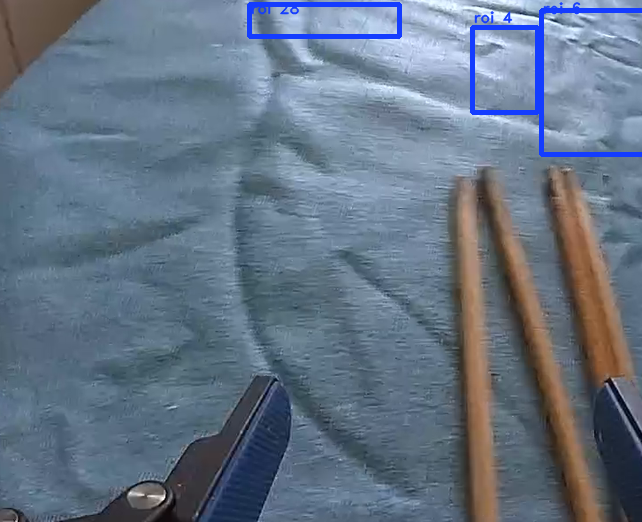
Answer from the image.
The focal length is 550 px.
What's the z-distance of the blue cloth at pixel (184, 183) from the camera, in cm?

Approx. 21.5 cm

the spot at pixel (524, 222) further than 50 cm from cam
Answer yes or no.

No

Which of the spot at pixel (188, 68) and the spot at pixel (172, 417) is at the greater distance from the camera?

The spot at pixel (188, 68)

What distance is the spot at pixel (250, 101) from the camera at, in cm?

Approx. 24.6 cm

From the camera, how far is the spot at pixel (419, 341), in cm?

Approx. 18.1 cm

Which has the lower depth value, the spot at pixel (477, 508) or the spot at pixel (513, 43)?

The spot at pixel (477, 508)

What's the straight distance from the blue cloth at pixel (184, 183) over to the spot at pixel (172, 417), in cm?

Approx. 9.6 cm

